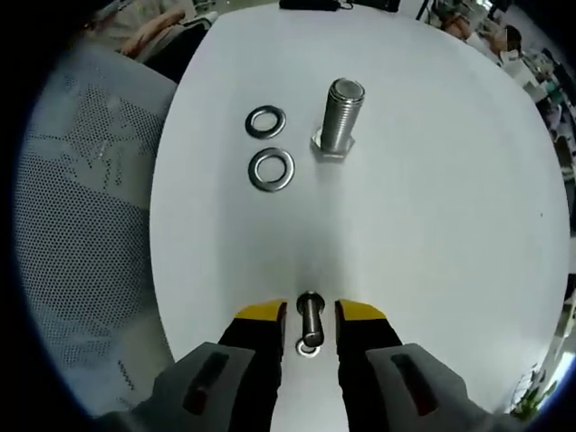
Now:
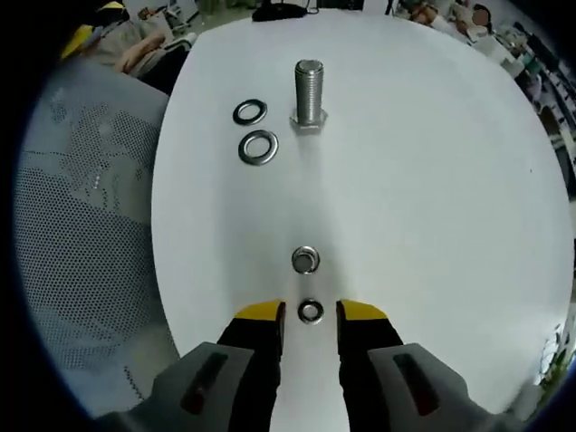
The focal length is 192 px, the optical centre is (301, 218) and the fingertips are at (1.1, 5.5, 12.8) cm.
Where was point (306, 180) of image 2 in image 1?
[322, 208]
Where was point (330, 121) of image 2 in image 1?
[355, 146]
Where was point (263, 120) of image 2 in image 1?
[279, 134]
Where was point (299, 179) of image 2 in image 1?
[314, 206]
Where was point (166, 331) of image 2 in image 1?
[158, 325]
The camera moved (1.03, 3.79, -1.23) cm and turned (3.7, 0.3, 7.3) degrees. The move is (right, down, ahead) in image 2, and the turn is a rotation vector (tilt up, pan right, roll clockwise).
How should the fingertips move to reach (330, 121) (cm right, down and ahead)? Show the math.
Match in image 1: (355, 146)
Lens distortion: too large to triangulate
Estimated depth ≈ 16.7 cm
Right of the camera ≈ 2.7 cm
Down from the camera ≈ -9.3 cm
Offset = (right, down, depth) − fingertips = (2.7, -9.3, 16.7) − (1.1, 5.5, 12.8) = (1.6, -14.8, 3.9) cm
Is that point where the fingertips would close? no
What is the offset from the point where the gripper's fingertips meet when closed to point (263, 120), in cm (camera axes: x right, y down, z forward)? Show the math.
Match in image 1: (279, 134)
Lens distortion: too large to triangulate
Estimated depth ≈ 16.9 cm
Right of the camera ≈ -3.8 cm
Down from the camera ≈ -9.7 cm
Offset = (right, down, depth) − fingertips = (-3.8, -9.7, 16.9) − (1.1, 5.5, 12.8) = (-4.9, -15.2, 4.1) cm
Is that point where the fingertips would close? no
